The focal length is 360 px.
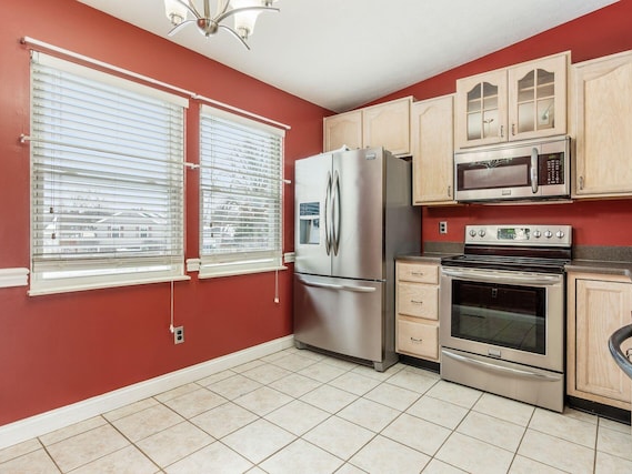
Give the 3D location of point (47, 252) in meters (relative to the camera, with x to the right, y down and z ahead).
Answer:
(-1.53, 0.09, 2.04)

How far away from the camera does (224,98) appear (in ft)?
9.62

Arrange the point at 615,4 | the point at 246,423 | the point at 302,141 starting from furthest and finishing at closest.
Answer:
the point at 302,141, the point at 615,4, the point at 246,423

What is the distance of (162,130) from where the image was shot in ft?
8.32

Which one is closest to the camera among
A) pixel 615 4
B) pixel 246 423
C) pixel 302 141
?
pixel 246 423

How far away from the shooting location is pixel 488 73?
2770 mm

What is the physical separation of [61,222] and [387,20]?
2.48 metres

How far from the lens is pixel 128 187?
236 cm

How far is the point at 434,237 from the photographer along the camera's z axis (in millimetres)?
3420

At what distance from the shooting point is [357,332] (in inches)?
119

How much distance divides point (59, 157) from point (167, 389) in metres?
1.68

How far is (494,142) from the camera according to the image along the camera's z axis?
2735mm

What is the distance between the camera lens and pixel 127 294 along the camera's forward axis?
2356 millimetres

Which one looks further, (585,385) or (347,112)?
(347,112)

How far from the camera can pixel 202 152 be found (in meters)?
2.76

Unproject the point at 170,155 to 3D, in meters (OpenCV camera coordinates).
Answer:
(-1.04, -0.58, 2.57)

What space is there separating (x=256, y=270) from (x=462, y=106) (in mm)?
2207

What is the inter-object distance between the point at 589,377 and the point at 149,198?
306 centimetres

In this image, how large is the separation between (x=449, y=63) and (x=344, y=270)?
2079 millimetres

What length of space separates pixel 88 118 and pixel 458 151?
2.66 metres

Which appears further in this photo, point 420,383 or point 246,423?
point 420,383

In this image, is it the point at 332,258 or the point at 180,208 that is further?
the point at 332,258

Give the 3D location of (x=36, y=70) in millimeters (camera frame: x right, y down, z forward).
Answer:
(-1555, -926, 1996)
